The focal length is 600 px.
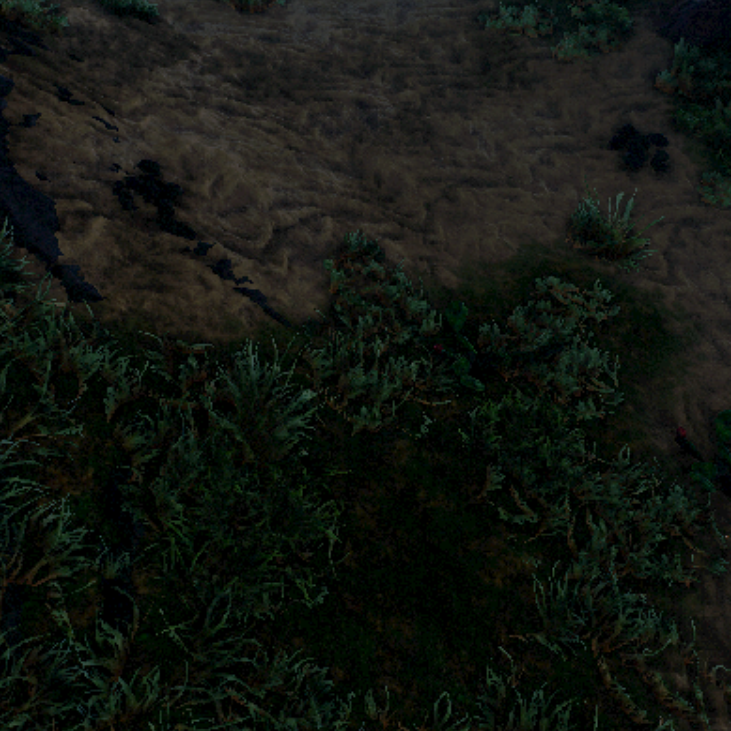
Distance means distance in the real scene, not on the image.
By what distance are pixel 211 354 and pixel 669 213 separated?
4.36 meters

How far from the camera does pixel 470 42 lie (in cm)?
702

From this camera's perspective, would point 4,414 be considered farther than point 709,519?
No

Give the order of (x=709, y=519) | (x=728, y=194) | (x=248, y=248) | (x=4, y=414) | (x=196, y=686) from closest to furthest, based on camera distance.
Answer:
(x=196, y=686) → (x=4, y=414) → (x=709, y=519) → (x=248, y=248) → (x=728, y=194)

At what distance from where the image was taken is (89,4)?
5.10 meters

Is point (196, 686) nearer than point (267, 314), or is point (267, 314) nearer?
point (196, 686)

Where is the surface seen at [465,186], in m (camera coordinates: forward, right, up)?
(4.81, 0.82, 1.46)

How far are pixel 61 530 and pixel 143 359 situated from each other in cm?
80

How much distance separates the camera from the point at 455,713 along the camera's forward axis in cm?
175

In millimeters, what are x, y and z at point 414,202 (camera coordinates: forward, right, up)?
(4435, 378, 1224)

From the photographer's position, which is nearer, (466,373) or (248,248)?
(466,373)

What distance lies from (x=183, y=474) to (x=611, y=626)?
1.71 metres

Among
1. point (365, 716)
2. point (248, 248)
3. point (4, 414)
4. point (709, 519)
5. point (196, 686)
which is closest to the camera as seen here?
point (196, 686)

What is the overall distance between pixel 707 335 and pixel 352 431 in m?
2.92

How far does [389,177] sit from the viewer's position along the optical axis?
468cm

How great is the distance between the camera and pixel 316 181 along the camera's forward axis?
13.9 feet

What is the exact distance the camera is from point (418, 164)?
4901mm

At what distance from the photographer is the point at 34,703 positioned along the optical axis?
139cm

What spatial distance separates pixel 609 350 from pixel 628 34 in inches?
222

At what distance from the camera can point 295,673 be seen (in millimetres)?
1739

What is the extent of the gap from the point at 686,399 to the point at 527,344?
42.1 inches

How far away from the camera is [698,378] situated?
3.70 m

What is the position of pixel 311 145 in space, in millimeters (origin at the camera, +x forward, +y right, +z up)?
(4663, -402, 1703)
